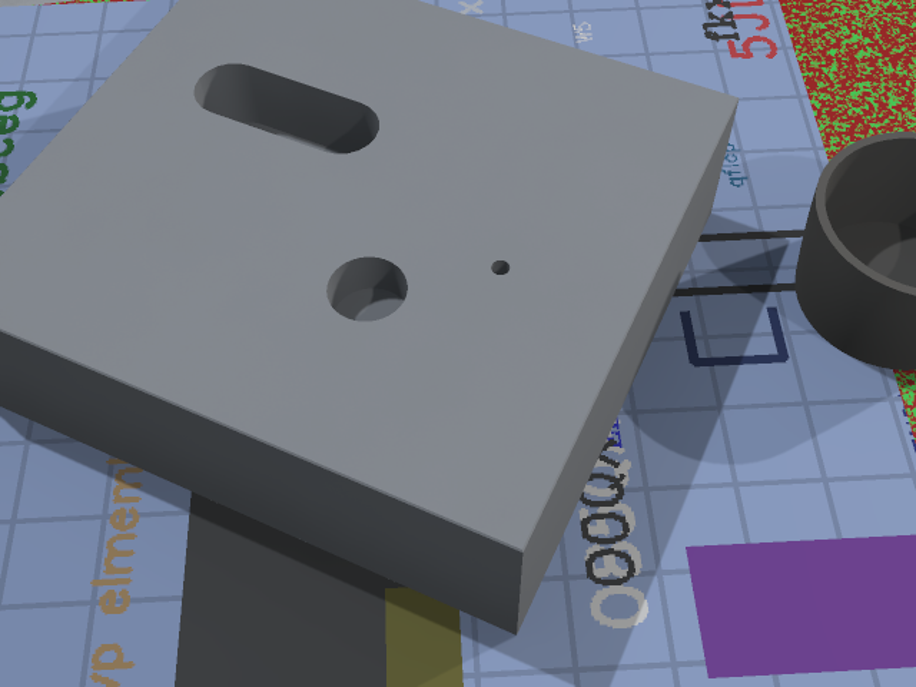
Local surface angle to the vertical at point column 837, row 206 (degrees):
4 degrees
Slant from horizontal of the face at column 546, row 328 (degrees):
0 degrees
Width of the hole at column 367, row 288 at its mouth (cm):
2.3 cm
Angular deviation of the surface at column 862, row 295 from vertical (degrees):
3 degrees
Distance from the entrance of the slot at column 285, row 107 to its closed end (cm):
2.7 cm
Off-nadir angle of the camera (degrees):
35 degrees
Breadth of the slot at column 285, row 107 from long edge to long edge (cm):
2.4 cm
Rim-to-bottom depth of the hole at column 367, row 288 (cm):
1.5 cm
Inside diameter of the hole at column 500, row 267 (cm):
0.6 cm
